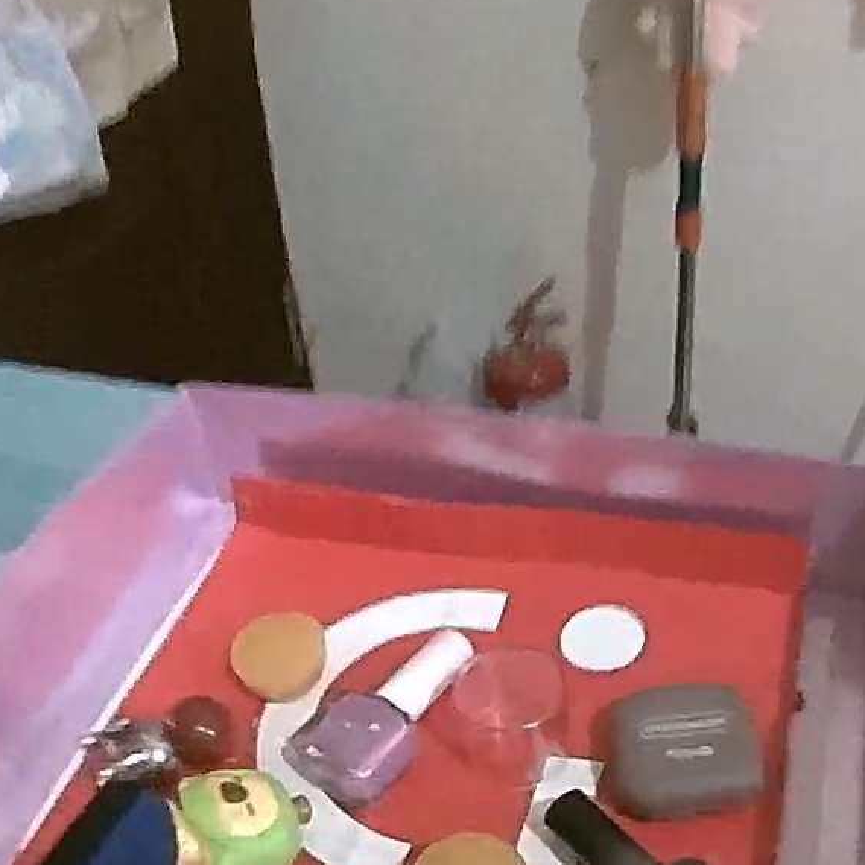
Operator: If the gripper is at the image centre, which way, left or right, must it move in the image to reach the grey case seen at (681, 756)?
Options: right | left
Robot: right
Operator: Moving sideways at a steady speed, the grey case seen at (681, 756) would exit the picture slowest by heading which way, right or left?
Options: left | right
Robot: left
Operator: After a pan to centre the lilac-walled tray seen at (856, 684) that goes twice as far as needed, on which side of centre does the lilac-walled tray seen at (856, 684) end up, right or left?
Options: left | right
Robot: left
